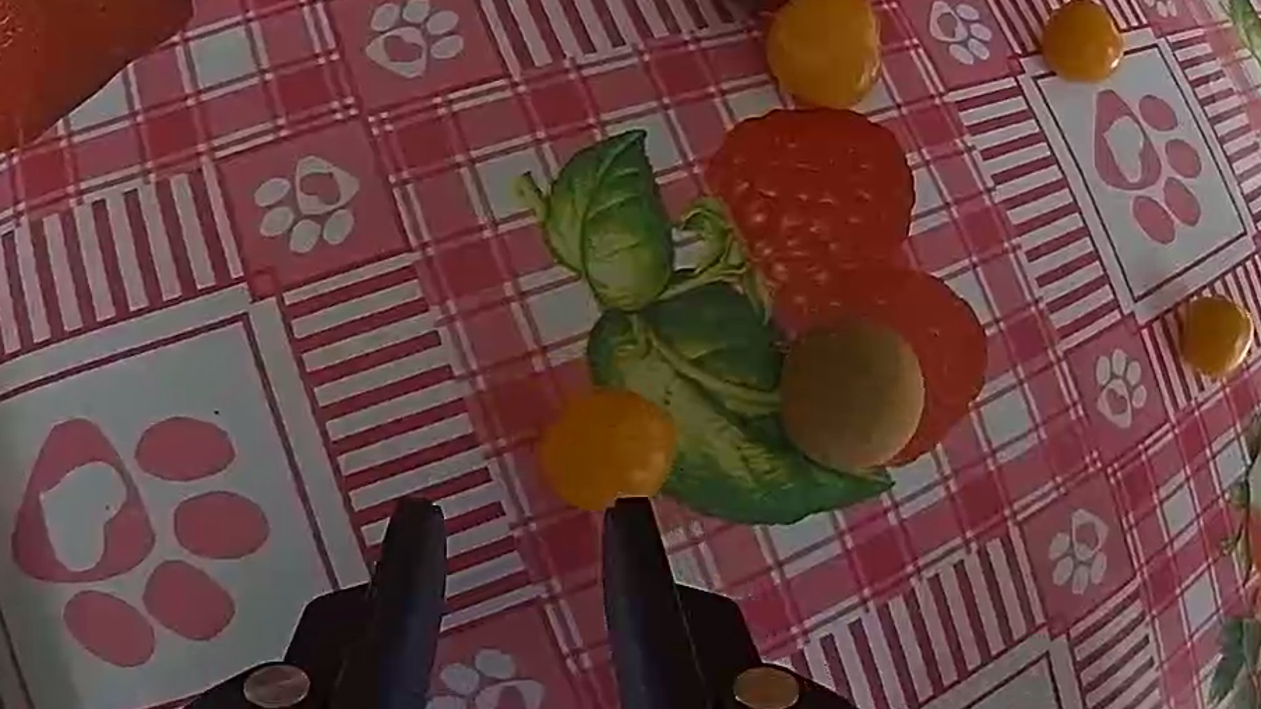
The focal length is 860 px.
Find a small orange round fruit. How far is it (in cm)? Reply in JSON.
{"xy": [606, 450], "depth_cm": 13.4}
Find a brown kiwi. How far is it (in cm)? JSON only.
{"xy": [853, 394], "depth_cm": 13.6}
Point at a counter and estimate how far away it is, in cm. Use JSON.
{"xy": [264, 133], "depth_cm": 15.5}
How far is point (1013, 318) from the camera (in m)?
0.165
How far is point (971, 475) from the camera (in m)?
0.156
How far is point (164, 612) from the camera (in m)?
0.132
